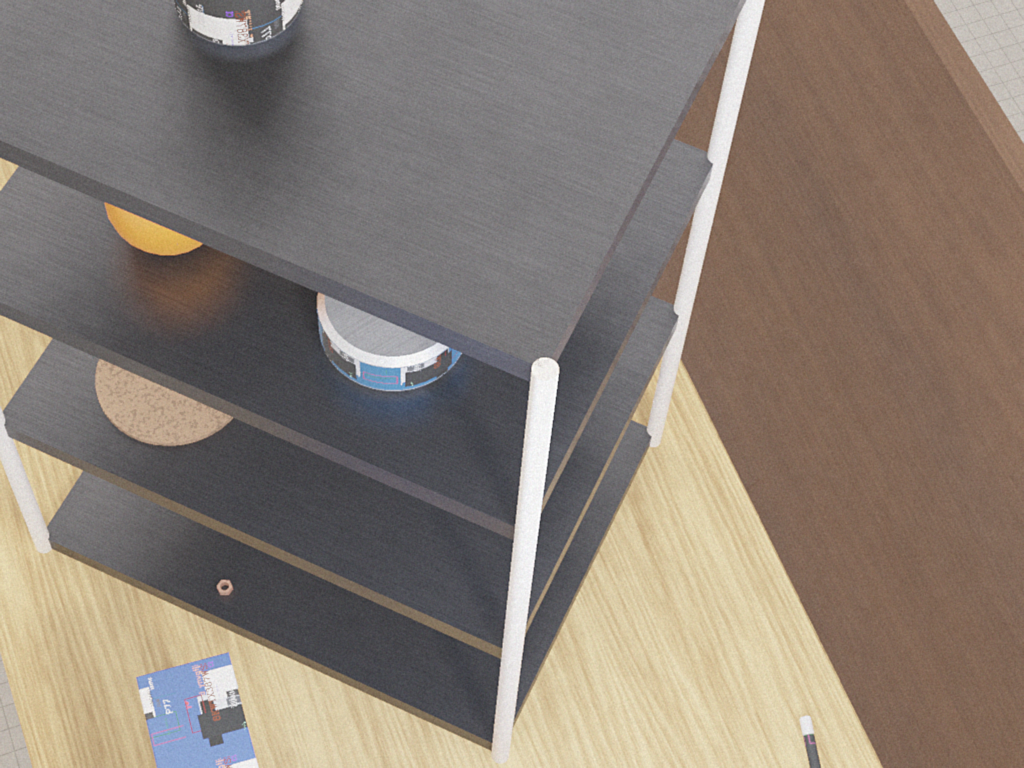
<question>Report the depth value at the surface at column 288, row 602. I need it in feet. Round it.</question>
<answer>Around 5 feet.</answer>
<question>How far away does the surface at column 435, row 692 sit from the point where this was shot, in feet? Round it.</question>
<answer>I'd say 5 feet.</answer>
<question>Between the surface at column 1018, row 44 and the surface at column 238, row 380, how far is it, in feet? Round it.</question>
<answer>About 7 feet apart.</answer>
<question>Looking at this photo, what's the depth of the surface at column 215, row 207, in feet? Round it.</question>
<answer>Close to 3 feet.</answer>
<question>I need to know if the surface at column 238, row 380 is closer than 2 feet to the camera. Return a boolean.</question>
<answer>False</answer>
<question>What is the depth value of the surface at column 481, row 696, in feet? Round it.</question>
<answer>About 5 feet.</answer>
